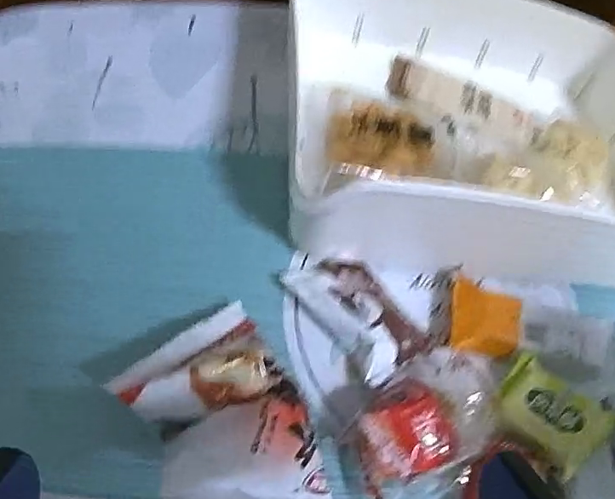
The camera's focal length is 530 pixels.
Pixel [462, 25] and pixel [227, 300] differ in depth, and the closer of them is pixel [227, 300].
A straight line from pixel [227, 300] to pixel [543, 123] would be 335 mm long.
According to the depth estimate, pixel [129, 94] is 373 mm from the camera.
